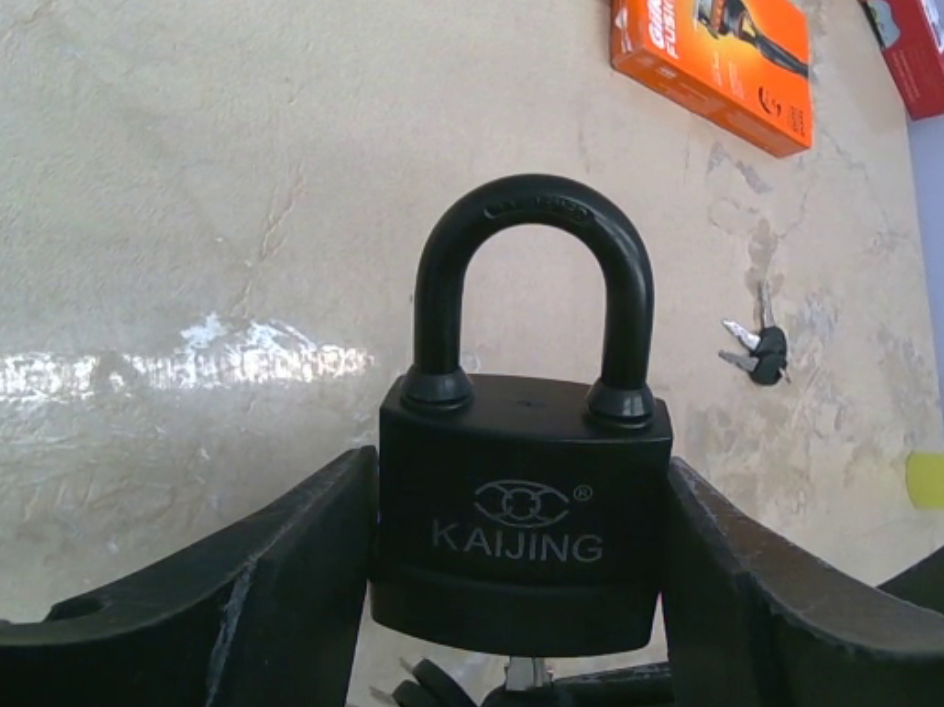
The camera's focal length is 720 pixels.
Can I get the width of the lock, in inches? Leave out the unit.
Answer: 2.0
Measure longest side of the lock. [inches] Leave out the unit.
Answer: 3.3
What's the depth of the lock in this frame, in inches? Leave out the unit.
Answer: 4.8
